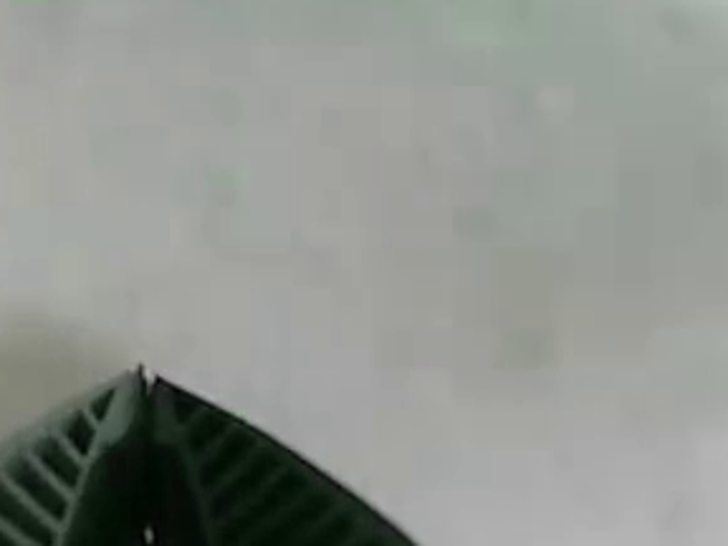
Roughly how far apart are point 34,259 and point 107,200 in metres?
0.013

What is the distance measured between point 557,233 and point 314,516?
61 millimetres

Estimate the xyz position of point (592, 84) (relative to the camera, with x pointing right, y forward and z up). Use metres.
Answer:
(0.029, 0.152, 0.025)

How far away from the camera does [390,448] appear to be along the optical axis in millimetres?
150

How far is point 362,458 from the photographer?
150mm

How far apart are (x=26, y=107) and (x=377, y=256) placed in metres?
0.053

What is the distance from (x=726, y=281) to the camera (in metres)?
0.150

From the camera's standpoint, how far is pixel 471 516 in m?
0.149

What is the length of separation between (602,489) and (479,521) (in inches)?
0.61

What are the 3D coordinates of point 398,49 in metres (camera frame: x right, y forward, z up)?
(0.005, 0.153, 0.030)

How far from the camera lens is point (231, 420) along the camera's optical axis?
116mm

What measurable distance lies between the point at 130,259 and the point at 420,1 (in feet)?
0.172

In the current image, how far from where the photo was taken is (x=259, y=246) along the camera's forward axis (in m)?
0.151

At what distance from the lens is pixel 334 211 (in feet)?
0.498

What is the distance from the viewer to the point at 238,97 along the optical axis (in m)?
0.153

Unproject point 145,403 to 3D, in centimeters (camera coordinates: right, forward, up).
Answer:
(-2.3, 12.2, -1.4)

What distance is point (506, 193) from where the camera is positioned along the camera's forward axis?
0.152 m
